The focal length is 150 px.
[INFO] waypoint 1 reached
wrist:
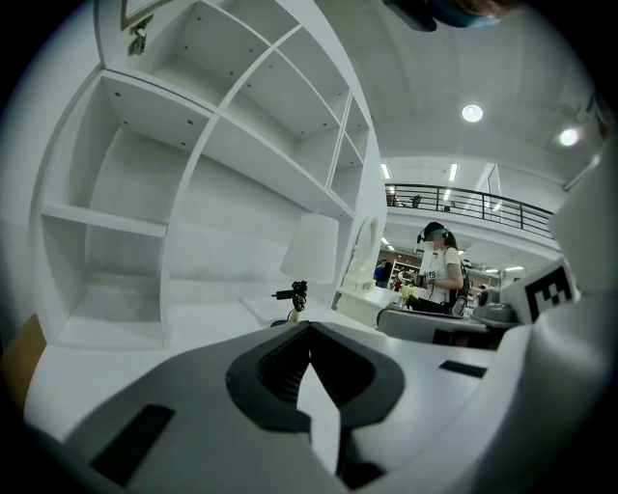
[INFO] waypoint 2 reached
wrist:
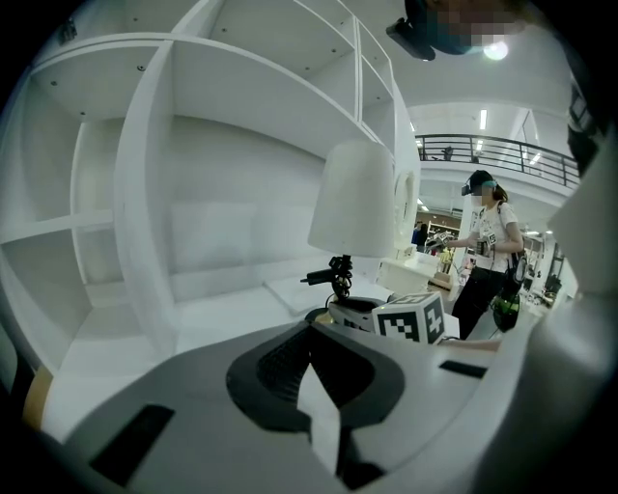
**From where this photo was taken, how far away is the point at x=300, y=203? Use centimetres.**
55.6

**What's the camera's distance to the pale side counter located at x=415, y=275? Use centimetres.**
90.3

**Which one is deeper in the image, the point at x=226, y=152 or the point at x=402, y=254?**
point at x=402, y=254

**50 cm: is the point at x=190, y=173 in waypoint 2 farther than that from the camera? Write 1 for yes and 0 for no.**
0

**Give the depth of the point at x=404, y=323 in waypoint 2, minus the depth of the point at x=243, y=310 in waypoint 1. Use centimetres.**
-35.7

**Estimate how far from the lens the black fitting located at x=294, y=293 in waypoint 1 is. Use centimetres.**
42.1

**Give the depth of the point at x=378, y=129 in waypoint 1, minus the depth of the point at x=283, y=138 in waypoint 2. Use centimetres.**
342.9

